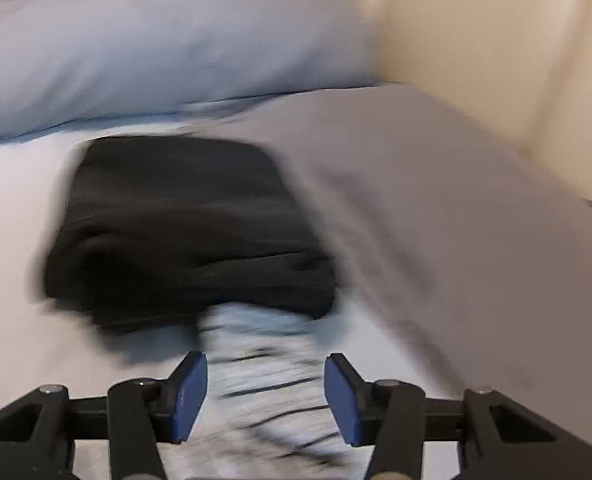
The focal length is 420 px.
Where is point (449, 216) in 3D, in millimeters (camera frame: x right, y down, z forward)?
(161, -26, 424)

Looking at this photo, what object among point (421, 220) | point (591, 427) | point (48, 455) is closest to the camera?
point (48, 455)

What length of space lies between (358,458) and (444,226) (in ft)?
0.810

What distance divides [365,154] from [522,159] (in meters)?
0.237

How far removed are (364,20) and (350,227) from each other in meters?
0.519

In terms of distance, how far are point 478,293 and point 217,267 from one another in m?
0.235

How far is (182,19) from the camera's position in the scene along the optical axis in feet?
1.955

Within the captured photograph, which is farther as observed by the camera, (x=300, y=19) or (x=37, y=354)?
(x=300, y=19)

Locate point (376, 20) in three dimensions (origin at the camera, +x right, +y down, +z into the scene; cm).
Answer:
(17.8, -47.4, 82.1)

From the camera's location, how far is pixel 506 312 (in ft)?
1.154

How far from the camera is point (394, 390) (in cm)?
8.9

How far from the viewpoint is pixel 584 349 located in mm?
327

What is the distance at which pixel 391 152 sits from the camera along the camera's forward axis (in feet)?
1.607

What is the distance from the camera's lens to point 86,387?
27.6 cm

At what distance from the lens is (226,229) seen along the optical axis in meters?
0.324

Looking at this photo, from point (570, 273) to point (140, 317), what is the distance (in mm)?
419

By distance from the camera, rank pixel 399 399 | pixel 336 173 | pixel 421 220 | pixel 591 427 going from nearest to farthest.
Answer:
1. pixel 399 399
2. pixel 591 427
3. pixel 421 220
4. pixel 336 173

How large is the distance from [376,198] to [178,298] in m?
0.248

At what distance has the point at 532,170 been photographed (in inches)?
20.07

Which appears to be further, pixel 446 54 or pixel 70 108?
pixel 446 54

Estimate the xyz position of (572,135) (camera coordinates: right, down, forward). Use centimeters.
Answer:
(40.6, -15.7, 51.4)

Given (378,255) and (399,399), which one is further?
(378,255)

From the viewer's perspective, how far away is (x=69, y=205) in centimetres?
29.1
